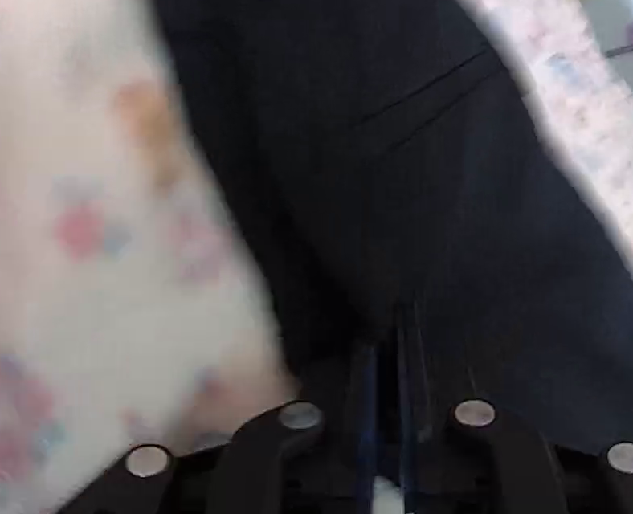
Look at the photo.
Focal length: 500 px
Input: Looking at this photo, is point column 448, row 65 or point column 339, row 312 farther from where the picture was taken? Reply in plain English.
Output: Seen from the camera, of point column 448, row 65 and point column 339, row 312 the further one is point column 448, row 65.
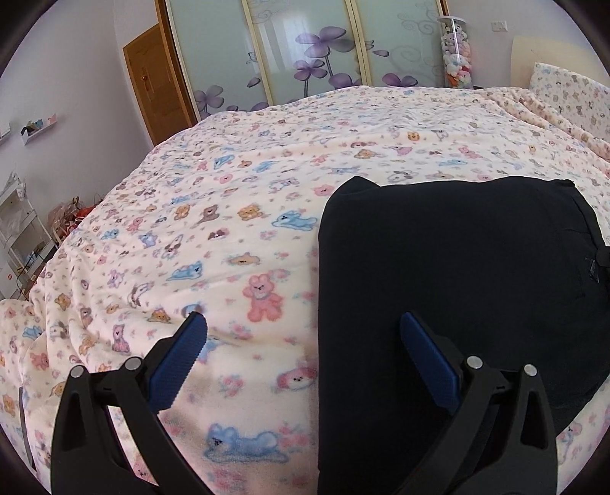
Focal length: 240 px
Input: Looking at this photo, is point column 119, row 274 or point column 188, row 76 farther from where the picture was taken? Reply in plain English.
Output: Seen from the camera, of point column 119, row 274 and point column 188, row 76 the further one is point column 188, row 76.
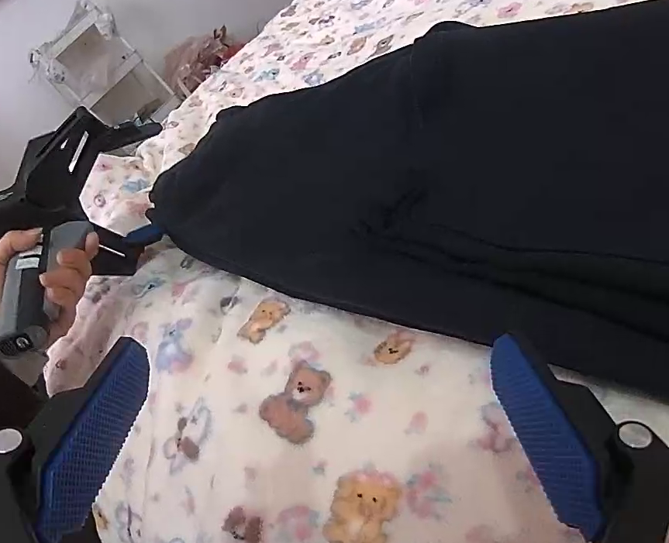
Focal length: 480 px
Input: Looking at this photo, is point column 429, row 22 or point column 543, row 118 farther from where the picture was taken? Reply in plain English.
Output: Seen from the camera, of point column 429, row 22 and point column 543, row 118 the further one is point column 429, row 22.
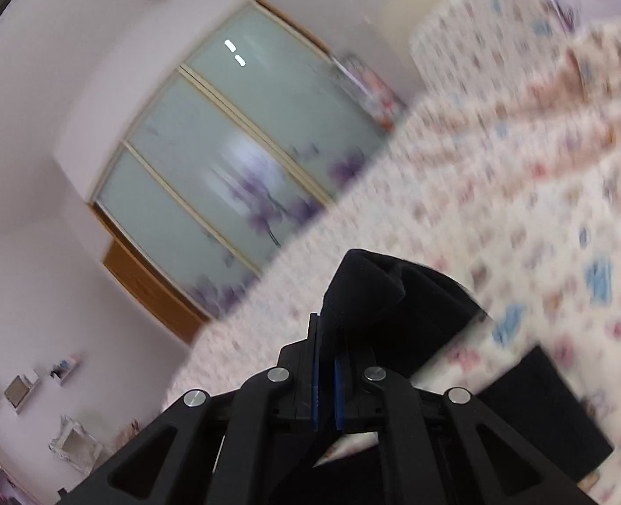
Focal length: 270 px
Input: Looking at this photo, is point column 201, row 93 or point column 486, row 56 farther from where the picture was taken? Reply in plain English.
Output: Seen from the camera, of point column 201, row 93 and point column 486, row 56 the further one is point column 201, row 93.
